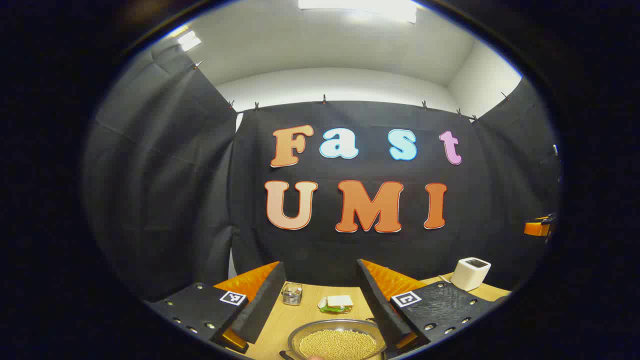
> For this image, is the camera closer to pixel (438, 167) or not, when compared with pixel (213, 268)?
no
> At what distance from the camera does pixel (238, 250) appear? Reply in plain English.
Its depth is about 81.4 centimeters.
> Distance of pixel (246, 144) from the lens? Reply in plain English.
106.7 centimeters.
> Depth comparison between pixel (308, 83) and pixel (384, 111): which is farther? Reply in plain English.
Pixel (308, 83) is the farther one.
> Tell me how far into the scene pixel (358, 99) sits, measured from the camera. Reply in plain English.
The depth is 114.1 centimeters.
